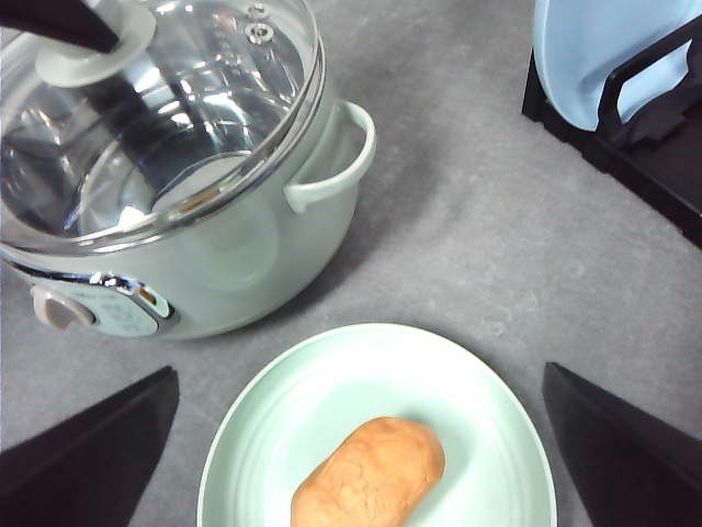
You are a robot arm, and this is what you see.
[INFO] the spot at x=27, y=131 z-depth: 0.35 m
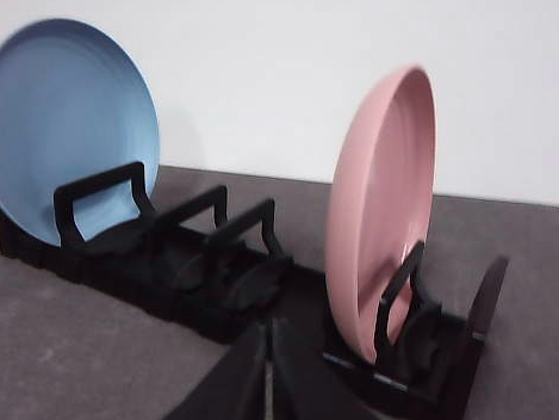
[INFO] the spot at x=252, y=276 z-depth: 0.44 m
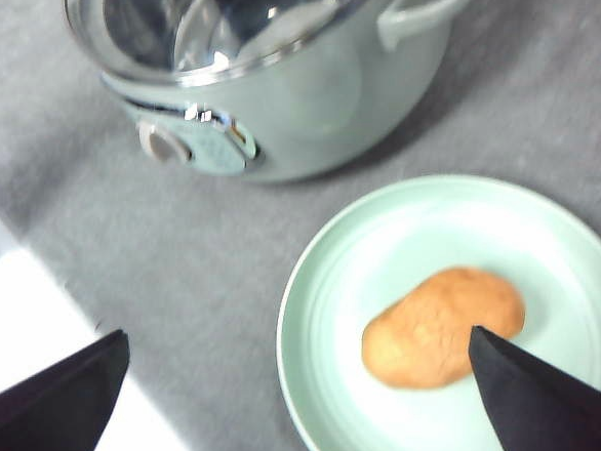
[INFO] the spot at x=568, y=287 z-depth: 0.27 m
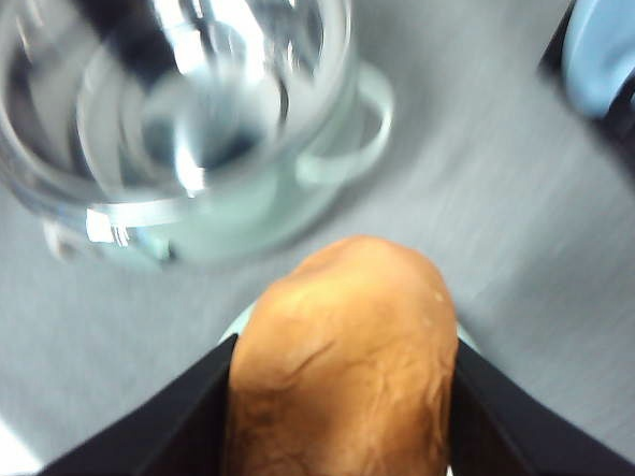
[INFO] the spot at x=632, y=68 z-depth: 0.34 m
